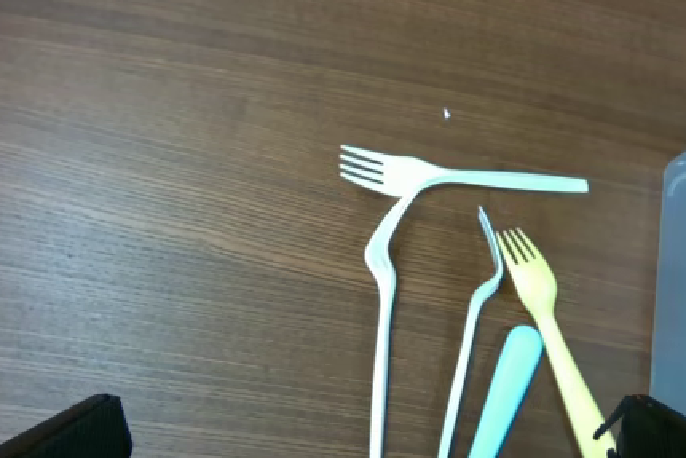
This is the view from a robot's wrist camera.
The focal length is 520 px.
Q: Suppose each object is pasted where the other one was. Is the yellow utensil seen at 532,275 now to the left or right of the white fork seen at 391,174?
A: left
Q: Which of the white fork seen at 391,174 or the yellow utensil seen at 532,275 could be slid right, as the camera sees it, without getting any closer to the other?
A: the yellow utensil
Q: Scanning the photo bottom row first and moving up, which gets encountered later, the white fork seen at 391,174 or the yellow utensil seen at 532,275?
A: the white fork
